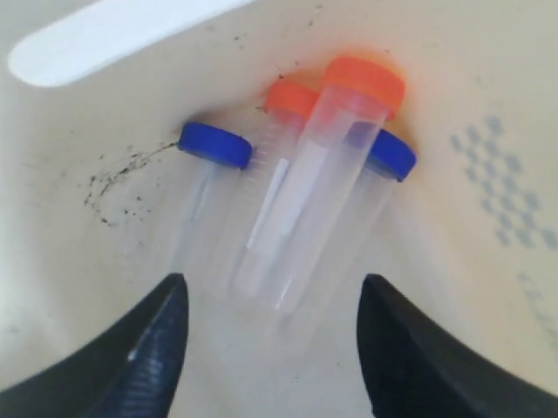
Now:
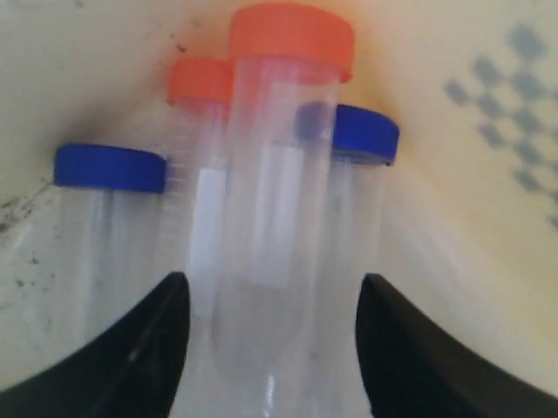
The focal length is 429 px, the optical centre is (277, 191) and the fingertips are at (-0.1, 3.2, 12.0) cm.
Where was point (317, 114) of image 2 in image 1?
[364, 135]
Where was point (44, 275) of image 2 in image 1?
[143, 209]
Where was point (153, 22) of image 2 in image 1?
[270, 58]
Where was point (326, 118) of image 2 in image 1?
[369, 140]
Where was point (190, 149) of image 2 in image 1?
[274, 143]
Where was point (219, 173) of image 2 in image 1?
[288, 163]
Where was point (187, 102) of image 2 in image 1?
[276, 111]
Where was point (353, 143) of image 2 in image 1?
[382, 159]
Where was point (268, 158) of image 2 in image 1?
[325, 159]
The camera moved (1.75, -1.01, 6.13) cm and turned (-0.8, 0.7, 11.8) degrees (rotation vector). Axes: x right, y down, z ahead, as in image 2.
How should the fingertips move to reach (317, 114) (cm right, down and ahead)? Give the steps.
In image 1: (364, 135)
Lens distortion: small
With the camera's turn undone = (364, 135) rotated by (0.8, -0.7, -11.8) degrees = (345, 113)
Shift in x = 345 - 317 = 28 px
Pixels from centre = 345 - 277 = 68 px
Depth = (focal length · move right - pixels from centre · move ahead) / shift = (429 · 1.75 - 68 · 6.13) / 28 = (750.75 - 416.84) / 28 = 333.91 / 28 = 11.9 cm
Right of the camera = (x - centre x) · depth / focal length = (317 - 277) · 11.9 / 429 = 1.1 cm
Down from the camera = (y - centre y) · depth / focal length = (114 - 191) · 11.9 / 429 = -2.1 cm
Offset = (right, down, depth) - fingertips = (1.1, -2.1, 11.9) - (-0.1, 3.2, 12.0) = (1.2, -5.3, -0.1) cm
Would closing now pinch that exact spot? no
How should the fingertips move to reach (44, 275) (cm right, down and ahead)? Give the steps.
In image 1: (143, 209)
Lens distortion: small
With the camera's turn undone = (143, 209) rotated by (0.8, -0.7, -11.8) degrees = (143, 231)
Shift in x = 143 - 44 = 99 px
Pixels from centre = 143 - 277 = -134 px
Depth = (focal length · move right - pixels from centre · move ahead) / shift = (429 · 1.75 - (-134) · 6.13) / 99 = (750.75 - (-821.42)) / 99 = 1572.17 / 99 = 15.9 cm
Right of the camera = (x - centre x) · depth / focal length = (44 - 277) · 15.9 / 429 = -8.6 cm
Down from the camera = (y - centre y) · depth / focal length = (275 - 191) · 15.9 / 429 = 3.1 cm
Offset = (right, down, depth) - fingertips = (-8.6, 3.1, 15.9) - (-0.1, 3.2, 12.0) = (-8.5, -0.1, 3.9) cm
Would closing now pinch that exact spot? no
